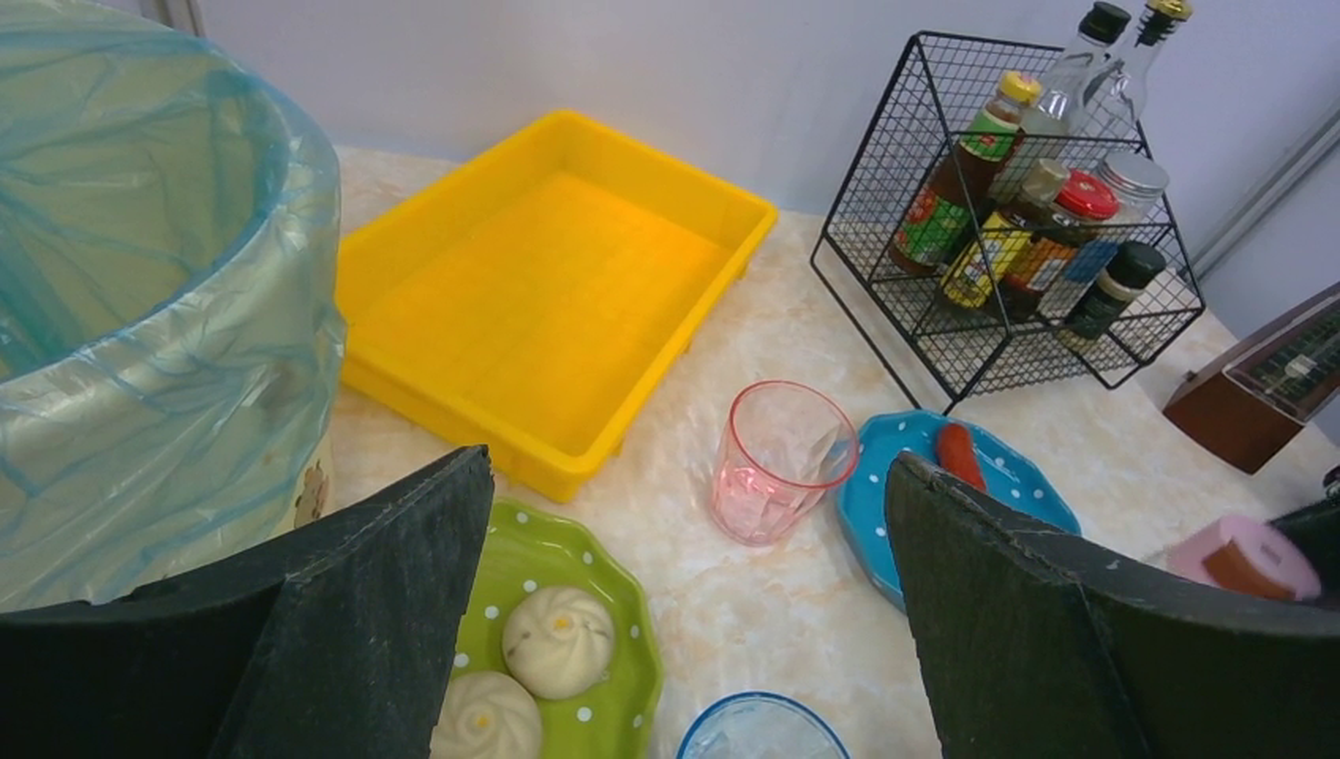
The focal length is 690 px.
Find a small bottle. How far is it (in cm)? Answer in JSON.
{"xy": [942, 209], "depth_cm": 62.1}
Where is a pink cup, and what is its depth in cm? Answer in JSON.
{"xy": [789, 438], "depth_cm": 46.6}
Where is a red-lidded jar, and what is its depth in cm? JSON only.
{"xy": [1086, 204], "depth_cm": 56.3}
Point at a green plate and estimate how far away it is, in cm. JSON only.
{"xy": [542, 552], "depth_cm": 41.3}
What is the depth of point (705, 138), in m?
0.72
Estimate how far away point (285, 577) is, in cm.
7.9
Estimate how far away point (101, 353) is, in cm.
16.9
